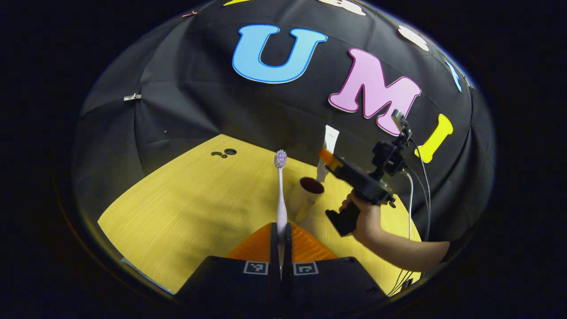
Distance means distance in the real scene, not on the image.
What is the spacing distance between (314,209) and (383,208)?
36.5cm

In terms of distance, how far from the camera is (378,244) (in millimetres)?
151

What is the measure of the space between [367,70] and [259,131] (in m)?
0.516

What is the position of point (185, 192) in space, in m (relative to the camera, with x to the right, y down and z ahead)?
(-0.267, 0.092, 0.316)

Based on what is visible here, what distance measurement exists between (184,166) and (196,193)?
0.474ft

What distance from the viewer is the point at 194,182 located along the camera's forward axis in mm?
357

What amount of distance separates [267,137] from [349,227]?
496mm

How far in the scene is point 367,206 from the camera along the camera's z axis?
7.27 inches

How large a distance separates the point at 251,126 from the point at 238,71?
10.54 inches

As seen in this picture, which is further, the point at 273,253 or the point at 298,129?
the point at 298,129

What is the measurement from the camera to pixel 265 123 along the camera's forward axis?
54.8cm

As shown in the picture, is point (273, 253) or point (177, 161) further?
point (177, 161)

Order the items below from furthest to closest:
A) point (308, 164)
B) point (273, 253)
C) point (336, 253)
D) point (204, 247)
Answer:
point (308, 164) → point (336, 253) → point (204, 247) → point (273, 253)

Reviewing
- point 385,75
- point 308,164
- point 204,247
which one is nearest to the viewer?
point 204,247

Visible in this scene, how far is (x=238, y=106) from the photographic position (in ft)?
1.679

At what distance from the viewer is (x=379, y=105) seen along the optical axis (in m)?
0.394

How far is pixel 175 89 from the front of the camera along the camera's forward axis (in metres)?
0.403

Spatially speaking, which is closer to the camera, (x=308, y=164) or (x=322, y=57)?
(x=322, y=57)

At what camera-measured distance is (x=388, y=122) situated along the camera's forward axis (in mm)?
422

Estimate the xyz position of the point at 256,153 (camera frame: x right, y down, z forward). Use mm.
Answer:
(-115, -46, 612)

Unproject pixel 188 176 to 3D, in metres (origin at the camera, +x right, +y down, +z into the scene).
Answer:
(-0.293, 0.049, 0.366)

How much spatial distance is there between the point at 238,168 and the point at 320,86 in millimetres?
435

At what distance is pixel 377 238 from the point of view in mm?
157
